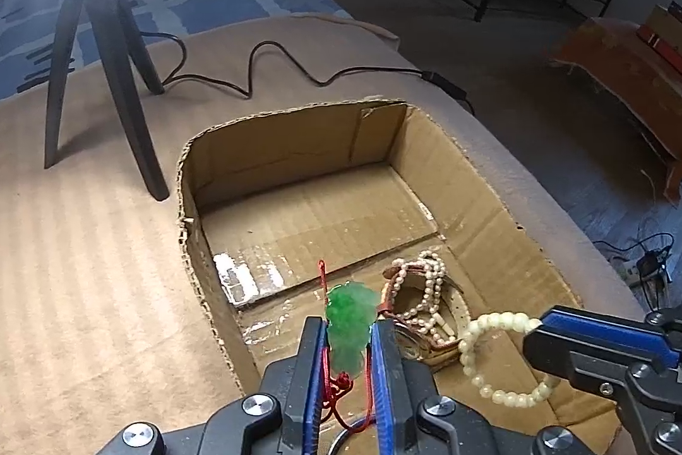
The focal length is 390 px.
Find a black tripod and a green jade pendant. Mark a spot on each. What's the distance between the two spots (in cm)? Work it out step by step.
Black tripod: pixel (105, 42), depth ~ 19.1 cm
Green jade pendant: pixel (352, 316), depth ~ 11.7 cm
Offset in the image plane ~ 21.3 cm
Depth offset = 19.1 - 11.7 = 7.4 cm
Distance = sqrt(offset in the image plane**2 + depth offset**2) = sqrt(21.3**2 + 7.4**2) = 22.5 cm
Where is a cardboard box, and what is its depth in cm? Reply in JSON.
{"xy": [295, 155], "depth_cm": 26.1}
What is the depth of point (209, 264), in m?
0.214
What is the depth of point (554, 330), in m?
0.124
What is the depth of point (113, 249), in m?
0.227
